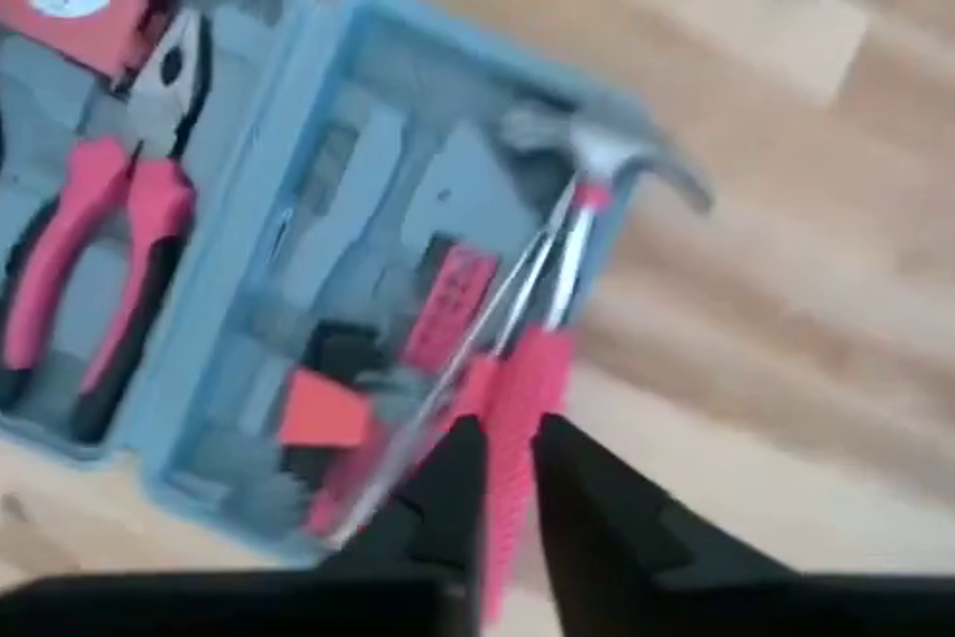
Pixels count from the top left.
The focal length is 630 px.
the pliers @ (43, 271) distance from viewpoint (inches): 8.7
the hammer @ (570, 275) distance from viewpoint (inches): 8.9
hand lateral shift for the pliers @ (43, 271) (inches): left: 6.3
end effector lateral offset to the hammer @ (570, 275) (inches): right: 1.1
